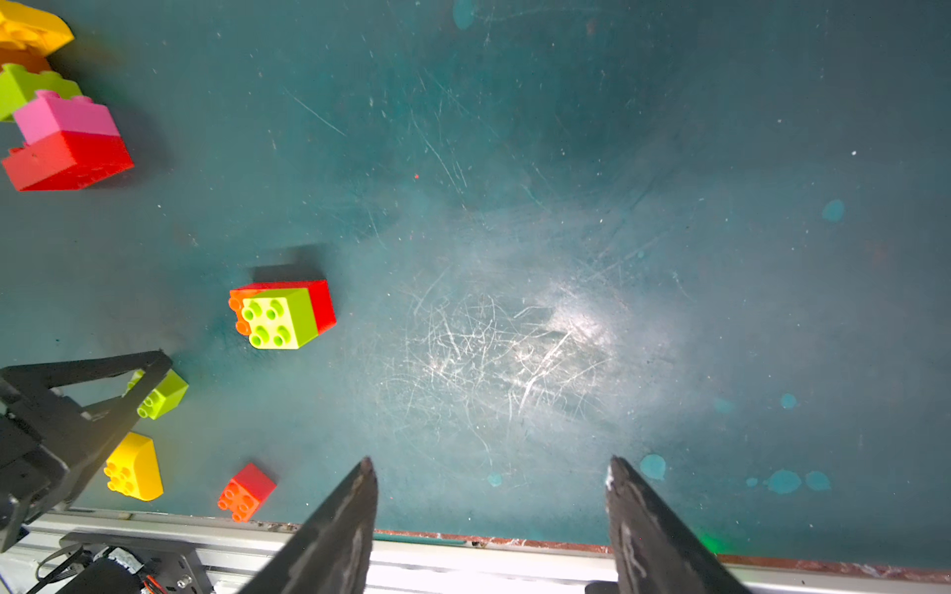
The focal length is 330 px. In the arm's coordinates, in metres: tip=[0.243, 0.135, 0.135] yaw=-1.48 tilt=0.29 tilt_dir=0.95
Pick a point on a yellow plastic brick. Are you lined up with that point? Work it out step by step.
Yellow plastic brick: at (133, 475)
Spot straight below the gripper: (526, 321)
Gap right in the picture ≈ -0.367 m
Gap up in the picture ≈ -0.171 m
Picture right, in the arm's axes = (cos(yaw), sin(yaw)) = (cos(-1.48), sin(-1.48)) = (0.091, -0.996)
Picture up, in the arm's axes = (-sin(yaw), cos(yaw)) = (0.996, 0.091)
Move = gap right * picture right + gap up * picture up = -0.367 * (0.091, -0.996) + (-0.171) * (0.996, 0.091) = (-0.204, 0.350) m
Goal = tip + move = (0.243, 0.135) + (-0.204, 0.350) = (0.039, 0.485) m
Length of the move = sqrt((-0.204)^2 + 0.350^2) = 0.405 m
Lined up (within 0.02 m)? 0.405 >= 0.02, so no
